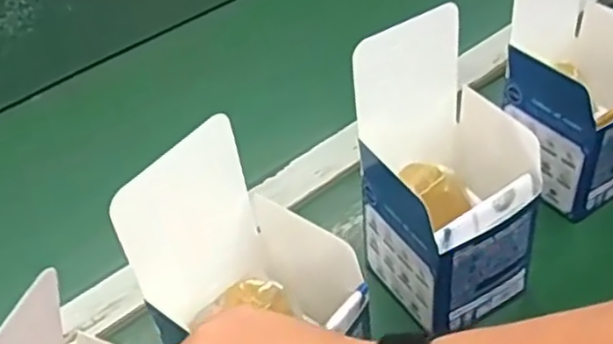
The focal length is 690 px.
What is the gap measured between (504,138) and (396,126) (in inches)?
2.64

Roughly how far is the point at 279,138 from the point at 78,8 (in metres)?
0.307

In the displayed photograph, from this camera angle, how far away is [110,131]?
871 mm

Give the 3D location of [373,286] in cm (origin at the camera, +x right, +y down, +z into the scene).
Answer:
(4.7, 8.1, 49.3)

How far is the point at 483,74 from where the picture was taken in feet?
2.116

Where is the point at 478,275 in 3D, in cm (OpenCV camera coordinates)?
(10.4, 6.2, 42.0)

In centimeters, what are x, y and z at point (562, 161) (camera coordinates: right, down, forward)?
(18.3, -0.8, 48.9)

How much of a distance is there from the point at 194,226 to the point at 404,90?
0.153 metres

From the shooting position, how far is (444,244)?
1.278 feet

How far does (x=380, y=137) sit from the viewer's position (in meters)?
0.419

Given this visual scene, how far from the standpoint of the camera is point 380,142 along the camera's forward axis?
41.9cm

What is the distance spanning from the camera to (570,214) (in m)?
0.508

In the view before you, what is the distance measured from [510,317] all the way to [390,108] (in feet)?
0.546

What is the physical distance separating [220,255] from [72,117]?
525mm

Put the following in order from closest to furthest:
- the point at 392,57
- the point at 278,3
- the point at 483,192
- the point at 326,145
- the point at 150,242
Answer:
the point at 150,242, the point at 392,57, the point at 483,192, the point at 326,145, the point at 278,3

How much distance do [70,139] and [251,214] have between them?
1.733ft

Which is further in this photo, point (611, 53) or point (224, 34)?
point (224, 34)

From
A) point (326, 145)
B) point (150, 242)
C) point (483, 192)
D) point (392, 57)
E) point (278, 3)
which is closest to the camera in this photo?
point (150, 242)

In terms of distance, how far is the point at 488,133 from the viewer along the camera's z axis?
0.433 m

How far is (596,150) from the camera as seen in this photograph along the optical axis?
1.520 ft

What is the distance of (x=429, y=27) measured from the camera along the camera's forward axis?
1.345 feet

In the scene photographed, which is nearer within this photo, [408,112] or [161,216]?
[161,216]

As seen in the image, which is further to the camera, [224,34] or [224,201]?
[224,34]
